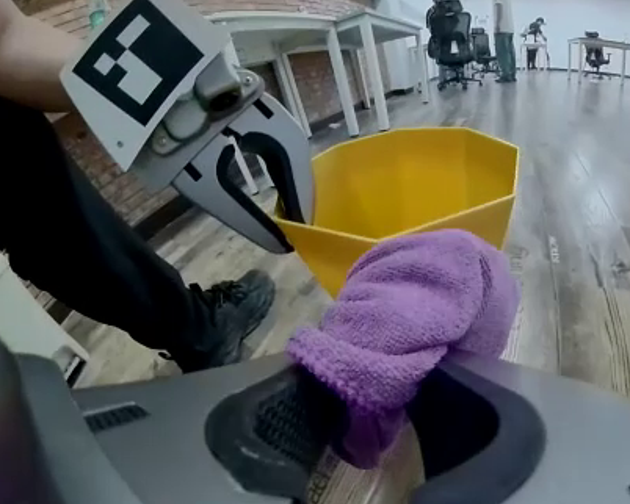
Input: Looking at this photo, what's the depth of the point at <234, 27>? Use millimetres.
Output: Roughly 711 mm
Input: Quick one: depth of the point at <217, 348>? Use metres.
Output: Roughly 0.420 m
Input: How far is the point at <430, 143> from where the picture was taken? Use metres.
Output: Roughly 0.251 m
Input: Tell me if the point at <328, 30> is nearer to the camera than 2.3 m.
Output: Yes
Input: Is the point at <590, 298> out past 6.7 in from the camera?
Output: Yes
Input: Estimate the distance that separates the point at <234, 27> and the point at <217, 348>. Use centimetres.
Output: Roughly 108.1 cm
